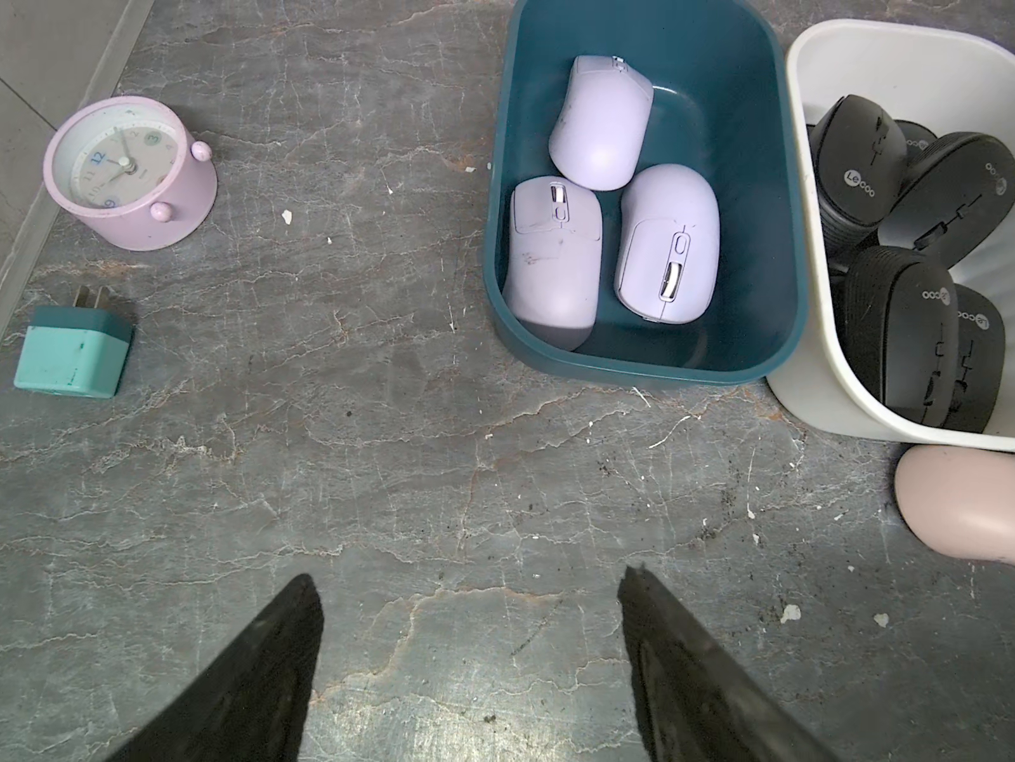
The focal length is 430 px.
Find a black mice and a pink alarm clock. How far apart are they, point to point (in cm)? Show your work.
Black mice: pixel (856, 141), depth ≈ 24.8 cm
Pink alarm clock: pixel (129, 173), depth ≈ 26.7 cm
Offset across the image ≈ 43.9 cm
Depth offset = 26.7 - 24.8 = 1.9 cm
Total distance = √(offset across the image² + depth offset²) = √(43.9² + 1.9²) = 43.9 cm
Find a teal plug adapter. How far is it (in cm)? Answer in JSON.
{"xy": [78, 340], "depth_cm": 23.6}
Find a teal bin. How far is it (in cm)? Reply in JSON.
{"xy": [700, 46], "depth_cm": 28.8}
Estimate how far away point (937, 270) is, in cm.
22.8
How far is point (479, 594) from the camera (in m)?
0.234
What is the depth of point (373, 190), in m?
0.298
